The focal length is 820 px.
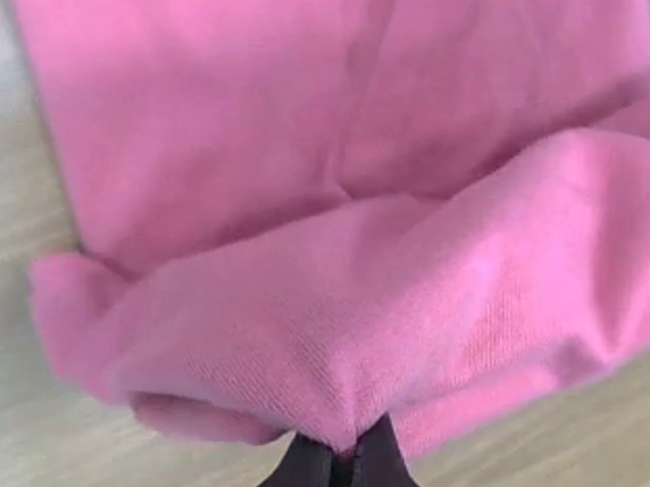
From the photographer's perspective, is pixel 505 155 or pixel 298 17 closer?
pixel 298 17

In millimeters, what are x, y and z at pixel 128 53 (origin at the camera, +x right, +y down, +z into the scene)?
(-62, -59, 268)

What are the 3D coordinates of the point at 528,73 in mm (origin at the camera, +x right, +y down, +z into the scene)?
(78, -65, 316)

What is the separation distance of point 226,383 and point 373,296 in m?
0.029

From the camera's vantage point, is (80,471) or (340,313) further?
(80,471)

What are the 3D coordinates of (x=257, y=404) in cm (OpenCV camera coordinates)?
(-1.1, 2.6, 13.3)

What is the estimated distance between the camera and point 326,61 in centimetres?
28.5

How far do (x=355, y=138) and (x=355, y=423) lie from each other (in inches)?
6.94

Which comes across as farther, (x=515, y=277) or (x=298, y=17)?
(x=298, y=17)

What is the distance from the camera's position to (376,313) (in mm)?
135

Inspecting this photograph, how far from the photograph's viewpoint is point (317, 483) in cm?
10.1

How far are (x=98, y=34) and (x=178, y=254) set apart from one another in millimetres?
73

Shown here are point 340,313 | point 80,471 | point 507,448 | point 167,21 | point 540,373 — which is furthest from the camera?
point 507,448

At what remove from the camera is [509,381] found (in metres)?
0.159

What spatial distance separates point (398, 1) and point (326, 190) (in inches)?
2.78

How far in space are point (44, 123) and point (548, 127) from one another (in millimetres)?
183

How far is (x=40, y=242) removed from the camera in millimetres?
276

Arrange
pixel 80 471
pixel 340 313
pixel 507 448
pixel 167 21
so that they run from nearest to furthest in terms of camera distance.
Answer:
pixel 340 313 < pixel 167 21 < pixel 80 471 < pixel 507 448

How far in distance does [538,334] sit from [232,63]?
16.2cm

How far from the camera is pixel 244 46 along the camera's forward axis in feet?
0.906

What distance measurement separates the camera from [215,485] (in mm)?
308

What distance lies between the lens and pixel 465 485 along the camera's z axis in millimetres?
347

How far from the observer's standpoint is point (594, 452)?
36.8 cm
